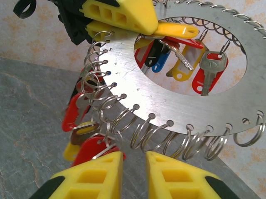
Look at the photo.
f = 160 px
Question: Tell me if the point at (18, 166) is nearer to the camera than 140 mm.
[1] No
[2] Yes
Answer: 1

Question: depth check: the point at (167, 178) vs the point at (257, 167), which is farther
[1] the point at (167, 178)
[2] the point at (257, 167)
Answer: 2

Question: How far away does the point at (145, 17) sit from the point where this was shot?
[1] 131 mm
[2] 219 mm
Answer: 1

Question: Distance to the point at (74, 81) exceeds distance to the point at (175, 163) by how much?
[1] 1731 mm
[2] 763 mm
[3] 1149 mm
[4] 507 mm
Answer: 4

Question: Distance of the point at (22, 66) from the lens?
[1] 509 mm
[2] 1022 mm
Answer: 1

